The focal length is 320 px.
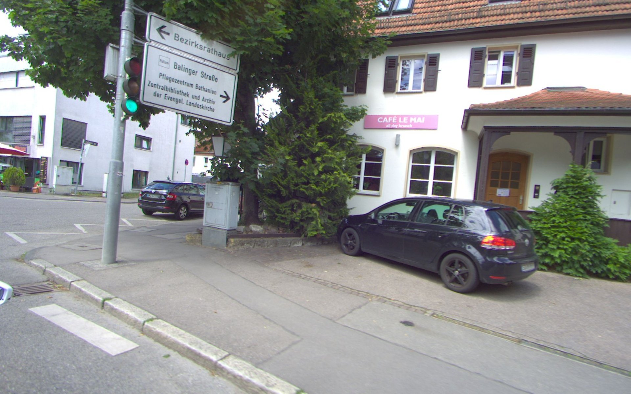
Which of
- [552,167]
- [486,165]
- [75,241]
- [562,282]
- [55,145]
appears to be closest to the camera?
[562,282]

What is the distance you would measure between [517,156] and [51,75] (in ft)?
37.1

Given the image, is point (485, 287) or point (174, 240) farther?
point (174, 240)

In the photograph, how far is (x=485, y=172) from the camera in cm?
783

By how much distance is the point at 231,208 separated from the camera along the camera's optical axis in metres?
6.87

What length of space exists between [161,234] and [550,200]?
9550mm

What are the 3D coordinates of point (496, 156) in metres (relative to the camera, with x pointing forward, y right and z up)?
(9.21, 5.08, 1.35)

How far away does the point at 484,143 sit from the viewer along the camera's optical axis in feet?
25.9

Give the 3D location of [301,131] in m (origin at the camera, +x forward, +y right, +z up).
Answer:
(7.76, -0.37, 1.71)

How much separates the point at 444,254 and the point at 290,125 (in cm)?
518

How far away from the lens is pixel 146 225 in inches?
420

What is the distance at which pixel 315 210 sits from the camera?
300 inches

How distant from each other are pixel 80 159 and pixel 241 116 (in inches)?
696

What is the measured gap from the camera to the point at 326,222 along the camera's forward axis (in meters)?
8.33

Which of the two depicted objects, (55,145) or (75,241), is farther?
(55,145)

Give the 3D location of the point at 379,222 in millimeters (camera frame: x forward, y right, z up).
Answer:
(6654, 1273, -335)

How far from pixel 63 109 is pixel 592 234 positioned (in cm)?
2480

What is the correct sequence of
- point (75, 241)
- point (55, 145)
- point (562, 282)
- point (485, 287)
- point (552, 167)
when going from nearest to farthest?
point (485, 287) → point (562, 282) → point (75, 241) → point (552, 167) → point (55, 145)

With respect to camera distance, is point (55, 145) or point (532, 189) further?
point (55, 145)

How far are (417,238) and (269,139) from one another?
3.76 metres

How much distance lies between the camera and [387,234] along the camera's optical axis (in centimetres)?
653

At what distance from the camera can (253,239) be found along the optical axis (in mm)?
7086

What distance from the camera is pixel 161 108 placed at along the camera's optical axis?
5.40m
